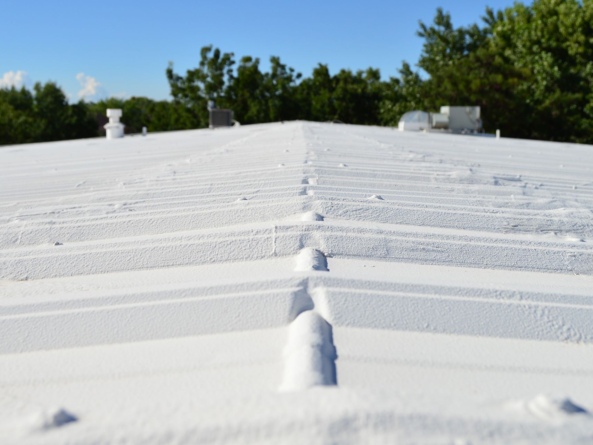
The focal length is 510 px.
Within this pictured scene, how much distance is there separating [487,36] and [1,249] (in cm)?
3216

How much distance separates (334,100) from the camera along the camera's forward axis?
3247 cm

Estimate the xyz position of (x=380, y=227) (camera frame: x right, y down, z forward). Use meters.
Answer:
(0.31, 0.02, 1.91)

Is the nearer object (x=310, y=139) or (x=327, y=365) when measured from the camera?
(x=327, y=365)

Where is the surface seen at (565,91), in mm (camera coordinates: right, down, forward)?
(11524, -5630, 22230)

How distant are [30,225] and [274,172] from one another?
1.37m

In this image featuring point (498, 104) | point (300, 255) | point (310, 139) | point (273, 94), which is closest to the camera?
point (300, 255)

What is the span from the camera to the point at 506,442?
812 millimetres

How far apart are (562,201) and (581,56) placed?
2350 centimetres

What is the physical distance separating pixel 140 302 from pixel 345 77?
34.4m

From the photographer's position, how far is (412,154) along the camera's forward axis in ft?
15.2

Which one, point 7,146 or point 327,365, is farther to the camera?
point 7,146

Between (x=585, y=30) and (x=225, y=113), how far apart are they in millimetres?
16804

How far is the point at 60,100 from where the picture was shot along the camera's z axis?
122 feet

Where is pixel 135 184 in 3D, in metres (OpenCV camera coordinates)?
(-1.03, -0.24, 3.25)

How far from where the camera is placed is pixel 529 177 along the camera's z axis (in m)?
3.75

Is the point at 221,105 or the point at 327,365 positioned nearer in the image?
the point at 327,365

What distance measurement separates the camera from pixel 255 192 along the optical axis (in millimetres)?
2564

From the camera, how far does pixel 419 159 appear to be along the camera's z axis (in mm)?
4282

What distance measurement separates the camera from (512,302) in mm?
1386

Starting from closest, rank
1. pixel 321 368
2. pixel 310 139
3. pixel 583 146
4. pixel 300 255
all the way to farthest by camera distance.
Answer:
pixel 321 368, pixel 300 255, pixel 310 139, pixel 583 146

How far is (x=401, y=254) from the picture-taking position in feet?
5.57

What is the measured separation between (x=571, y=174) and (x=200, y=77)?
3602 cm
